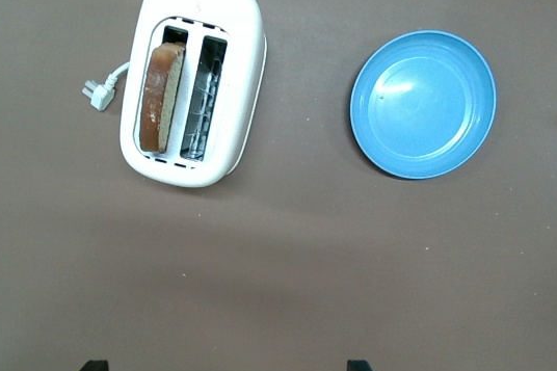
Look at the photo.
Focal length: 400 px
### Would it be wrong to say the toaster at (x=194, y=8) is in the left half of the picture?
no

### Which thirds line could the toaster reach without crossing the centre of the frame: left or right?
left

